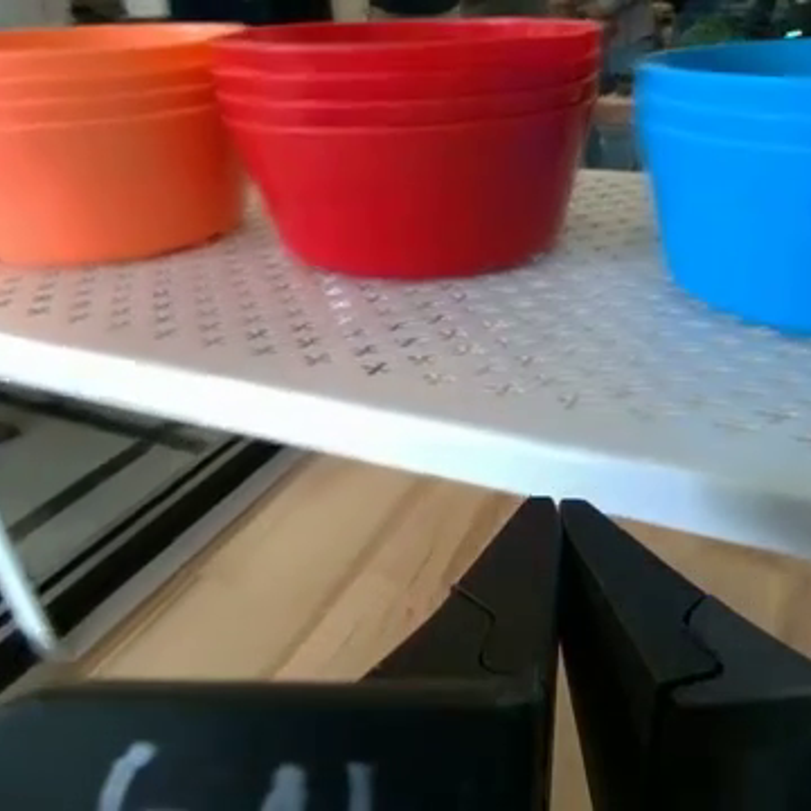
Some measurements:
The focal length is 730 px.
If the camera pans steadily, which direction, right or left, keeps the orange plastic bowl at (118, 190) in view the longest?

Left.

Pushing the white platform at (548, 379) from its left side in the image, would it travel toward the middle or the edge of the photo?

The edge.

